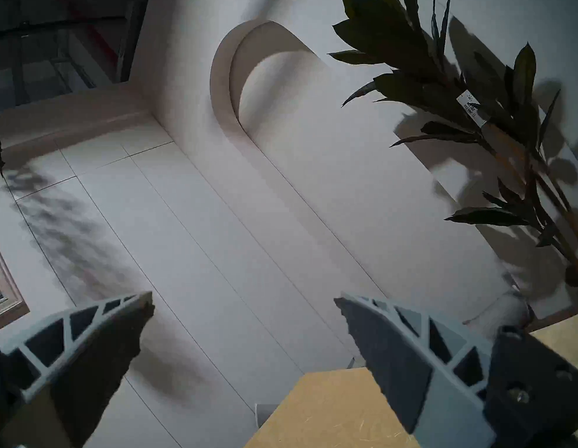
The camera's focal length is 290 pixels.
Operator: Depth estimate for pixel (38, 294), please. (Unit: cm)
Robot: Somewhere near 121.0 centimeters.
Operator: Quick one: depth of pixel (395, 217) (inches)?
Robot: Roughly 65.2 inches from the viewpoint.
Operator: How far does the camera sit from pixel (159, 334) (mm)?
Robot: 1449 millimeters or so.
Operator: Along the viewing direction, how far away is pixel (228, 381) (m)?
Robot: Depth: 1.538 meters.
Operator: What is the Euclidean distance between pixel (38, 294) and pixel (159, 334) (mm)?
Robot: I get 674 millimeters.
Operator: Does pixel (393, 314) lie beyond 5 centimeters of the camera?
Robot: yep
